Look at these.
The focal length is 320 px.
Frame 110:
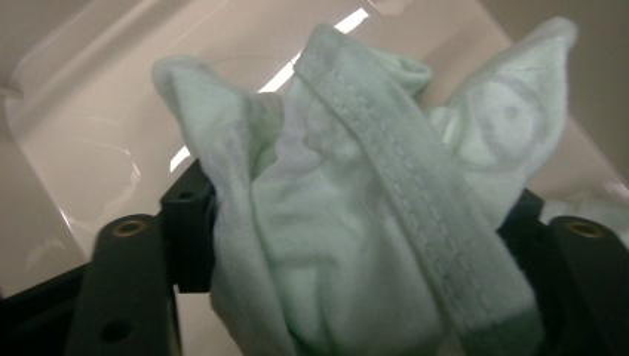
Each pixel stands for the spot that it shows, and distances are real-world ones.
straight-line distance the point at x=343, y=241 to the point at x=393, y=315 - 18 millimetres
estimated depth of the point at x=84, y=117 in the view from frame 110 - 132 millimetres
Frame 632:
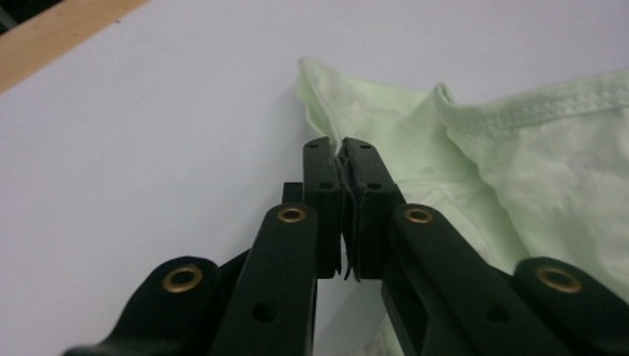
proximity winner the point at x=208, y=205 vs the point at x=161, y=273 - the point at x=161, y=273
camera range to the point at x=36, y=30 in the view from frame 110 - 126 millimetres
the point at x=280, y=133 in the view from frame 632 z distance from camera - 158 millimetres
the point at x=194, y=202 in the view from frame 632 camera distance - 144 millimetres
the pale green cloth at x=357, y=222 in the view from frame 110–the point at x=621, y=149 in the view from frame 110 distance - 94 millimetres
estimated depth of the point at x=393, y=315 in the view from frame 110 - 65 millimetres
